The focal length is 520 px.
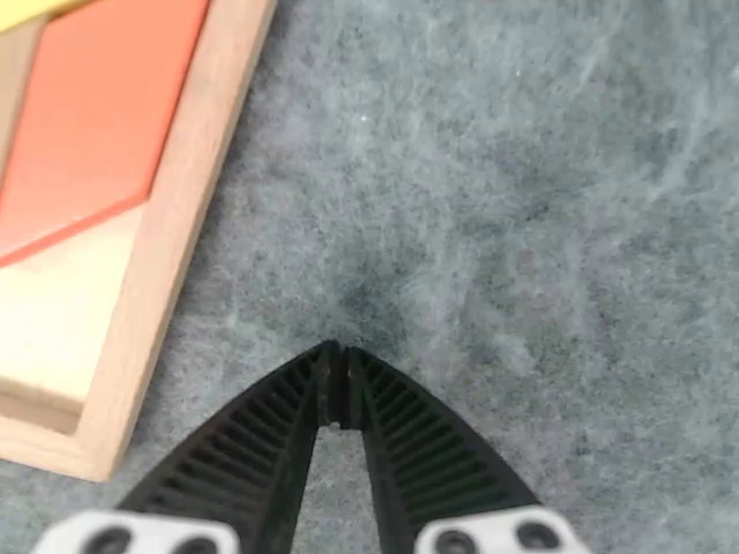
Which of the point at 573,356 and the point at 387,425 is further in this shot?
the point at 573,356

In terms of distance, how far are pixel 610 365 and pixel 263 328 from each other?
0.278 ft

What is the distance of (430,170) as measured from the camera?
117mm

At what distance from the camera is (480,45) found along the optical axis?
0.11 m

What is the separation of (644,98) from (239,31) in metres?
0.09

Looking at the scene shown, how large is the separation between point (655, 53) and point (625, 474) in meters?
0.10

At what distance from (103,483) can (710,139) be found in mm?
164

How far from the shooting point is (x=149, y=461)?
126 millimetres

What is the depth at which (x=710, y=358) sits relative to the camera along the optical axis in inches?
5.14

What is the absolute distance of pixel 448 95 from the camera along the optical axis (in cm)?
11.4

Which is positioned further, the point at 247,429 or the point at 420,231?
the point at 420,231

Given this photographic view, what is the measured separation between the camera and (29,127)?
10.1 cm

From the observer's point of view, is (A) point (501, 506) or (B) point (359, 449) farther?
(B) point (359, 449)

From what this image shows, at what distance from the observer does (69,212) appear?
4.14 inches

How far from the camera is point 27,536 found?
127mm

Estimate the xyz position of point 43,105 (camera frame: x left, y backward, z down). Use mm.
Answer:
(65, -100, -33)

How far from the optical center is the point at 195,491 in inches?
3.19

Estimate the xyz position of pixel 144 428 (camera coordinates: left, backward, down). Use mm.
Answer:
(56, -124, 36)

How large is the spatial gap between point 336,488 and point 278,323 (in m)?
0.04

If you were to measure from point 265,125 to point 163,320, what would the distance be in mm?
48

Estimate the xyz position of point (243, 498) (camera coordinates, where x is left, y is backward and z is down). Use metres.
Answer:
(0.021, -0.080, 0.034)
